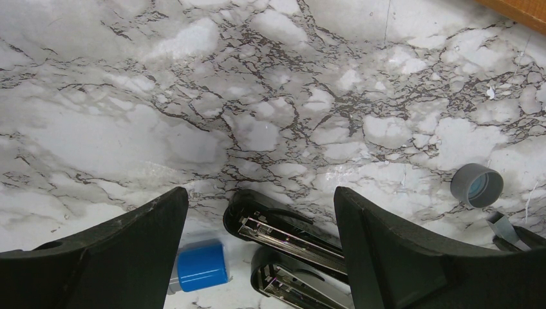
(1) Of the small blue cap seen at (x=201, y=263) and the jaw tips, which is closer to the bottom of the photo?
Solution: the small blue cap seen at (x=201, y=263)
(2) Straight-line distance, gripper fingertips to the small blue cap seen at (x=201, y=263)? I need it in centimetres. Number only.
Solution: 7.8
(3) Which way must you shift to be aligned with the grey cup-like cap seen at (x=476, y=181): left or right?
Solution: right
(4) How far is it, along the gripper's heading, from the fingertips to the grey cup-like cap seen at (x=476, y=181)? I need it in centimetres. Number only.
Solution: 4.6
